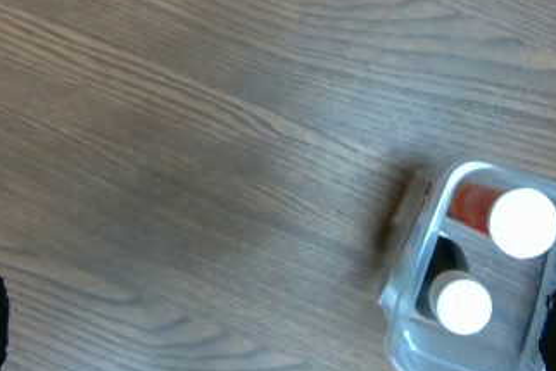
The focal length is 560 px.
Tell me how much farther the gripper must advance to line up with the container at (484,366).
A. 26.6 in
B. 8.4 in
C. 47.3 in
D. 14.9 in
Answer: B
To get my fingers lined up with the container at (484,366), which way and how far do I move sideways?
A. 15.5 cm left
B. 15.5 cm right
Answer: B
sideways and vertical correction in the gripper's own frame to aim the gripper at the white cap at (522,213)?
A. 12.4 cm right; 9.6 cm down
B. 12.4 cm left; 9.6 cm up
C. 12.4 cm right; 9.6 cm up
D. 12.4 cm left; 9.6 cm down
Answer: A
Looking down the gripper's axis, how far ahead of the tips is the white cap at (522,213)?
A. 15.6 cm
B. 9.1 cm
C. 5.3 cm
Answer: A
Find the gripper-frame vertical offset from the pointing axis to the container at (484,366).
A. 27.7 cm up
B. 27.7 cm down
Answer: B
